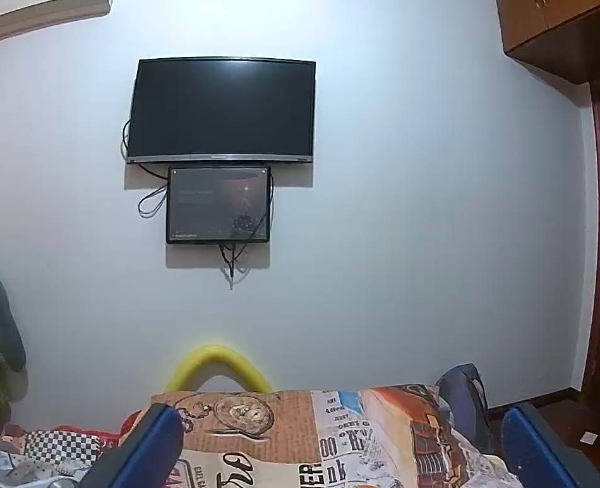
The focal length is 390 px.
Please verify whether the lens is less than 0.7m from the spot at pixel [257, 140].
nope
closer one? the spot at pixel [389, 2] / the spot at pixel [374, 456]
the spot at pixel [374, 456]
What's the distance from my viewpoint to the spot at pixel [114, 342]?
around 1.41m
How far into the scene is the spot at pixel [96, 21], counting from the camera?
around 1.37m
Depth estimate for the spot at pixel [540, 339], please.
around 1.83m
